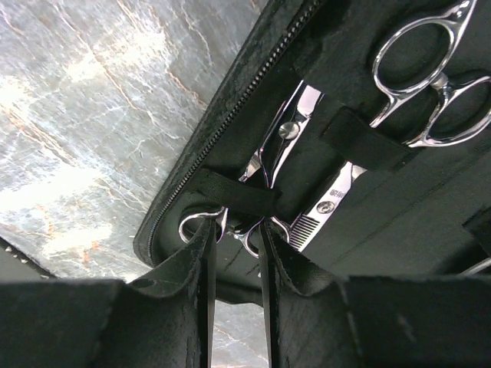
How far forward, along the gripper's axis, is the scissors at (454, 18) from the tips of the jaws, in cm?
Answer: Roughly 1 cm ahead of the tips.
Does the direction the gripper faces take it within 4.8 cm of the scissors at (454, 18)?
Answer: Nope
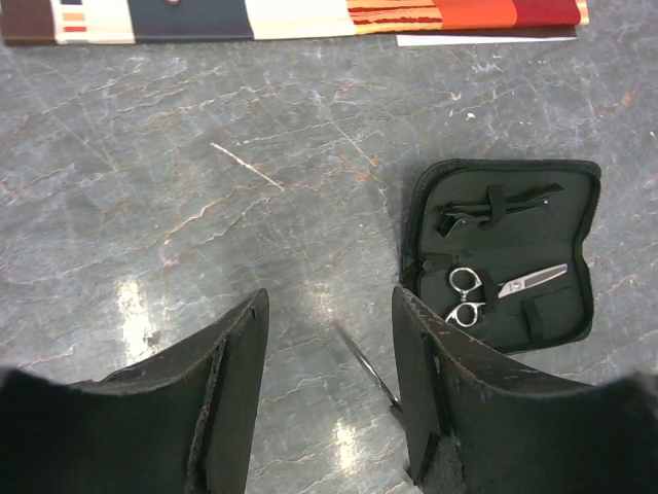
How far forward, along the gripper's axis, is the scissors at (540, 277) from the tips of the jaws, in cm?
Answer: Roughly 16 cm ahead of the tips.
